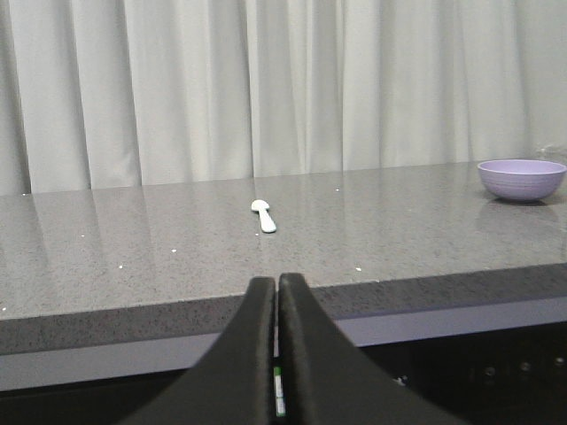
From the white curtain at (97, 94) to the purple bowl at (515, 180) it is 87.9cm.
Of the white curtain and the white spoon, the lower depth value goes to the white spoon.
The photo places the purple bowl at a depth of 71.1cm.
